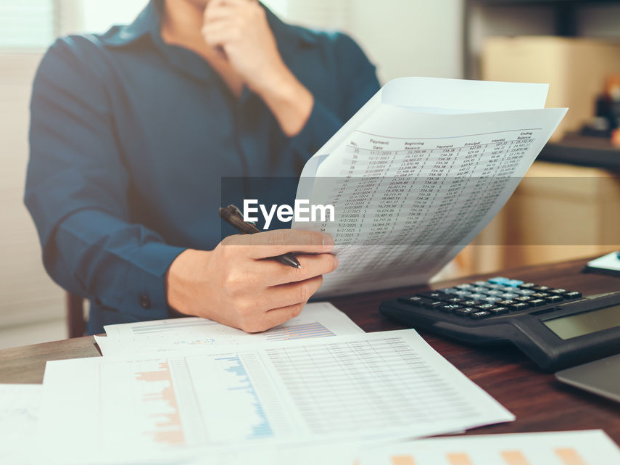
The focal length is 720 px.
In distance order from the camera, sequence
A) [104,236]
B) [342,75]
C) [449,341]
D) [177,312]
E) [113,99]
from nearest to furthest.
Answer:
[449,341], [177,312], [104,236], [113,99], [342,75]

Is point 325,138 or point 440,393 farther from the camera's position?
point 325,138

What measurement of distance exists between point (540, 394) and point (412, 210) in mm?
261

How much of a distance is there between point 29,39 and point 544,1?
1.75 metres

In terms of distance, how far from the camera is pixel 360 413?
20.7 inches

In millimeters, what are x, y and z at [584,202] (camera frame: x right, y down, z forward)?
(818, -90, 2086)

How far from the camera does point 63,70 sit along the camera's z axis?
143 centimetres

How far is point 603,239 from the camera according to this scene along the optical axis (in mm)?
2067

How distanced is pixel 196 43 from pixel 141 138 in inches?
10.4

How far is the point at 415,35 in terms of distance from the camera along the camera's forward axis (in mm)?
2458

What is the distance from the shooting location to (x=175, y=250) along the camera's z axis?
3.08 feet

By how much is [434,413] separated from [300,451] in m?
0.11

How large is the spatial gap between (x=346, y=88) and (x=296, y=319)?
1050mm

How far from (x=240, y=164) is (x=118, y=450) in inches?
45.0

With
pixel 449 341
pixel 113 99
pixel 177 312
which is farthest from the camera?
pixel 113 99

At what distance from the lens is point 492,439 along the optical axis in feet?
1.59

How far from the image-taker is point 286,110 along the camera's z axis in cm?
162

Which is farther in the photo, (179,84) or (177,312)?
(179,84)

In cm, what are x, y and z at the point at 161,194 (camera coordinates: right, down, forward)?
(-30, -8, 150)

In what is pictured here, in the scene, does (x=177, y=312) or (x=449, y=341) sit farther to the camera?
(x=177, y=312)

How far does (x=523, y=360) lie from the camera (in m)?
0.64

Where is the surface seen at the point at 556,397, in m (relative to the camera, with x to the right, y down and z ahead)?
(0.19, 0.13, 0.55)

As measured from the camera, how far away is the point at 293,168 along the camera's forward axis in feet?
5.33
